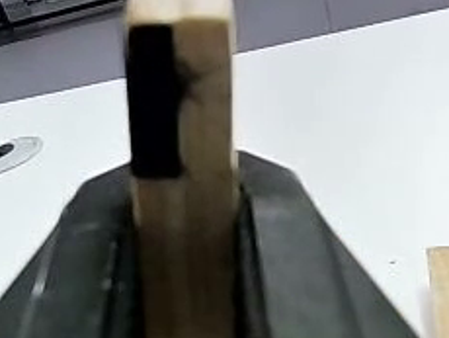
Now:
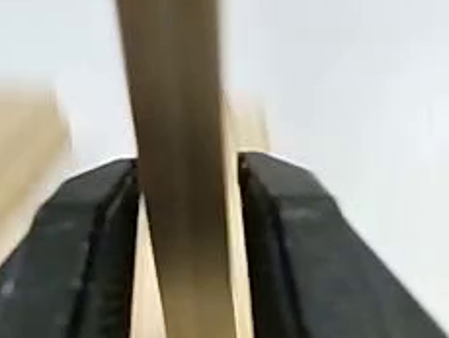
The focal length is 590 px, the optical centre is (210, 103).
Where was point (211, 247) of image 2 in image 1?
on the gripper
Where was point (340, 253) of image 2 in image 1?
on the gripper
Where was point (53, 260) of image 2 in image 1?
on the gripper
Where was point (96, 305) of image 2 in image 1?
on the gripper
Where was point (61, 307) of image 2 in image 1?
on the gripper
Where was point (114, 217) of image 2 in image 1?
on the gripper
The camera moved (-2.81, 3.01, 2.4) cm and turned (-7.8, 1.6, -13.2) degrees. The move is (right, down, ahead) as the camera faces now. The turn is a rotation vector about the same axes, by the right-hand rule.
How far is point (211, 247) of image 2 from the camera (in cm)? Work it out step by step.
Same point in image 1: it moves with the camera, so can't triangulate
Depth by eye ~ 9.0 cm
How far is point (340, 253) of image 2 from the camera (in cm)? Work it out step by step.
Same point in image 1: it moves with the camera, so can't triangulate
Depth by eye ~ 7.0 cm
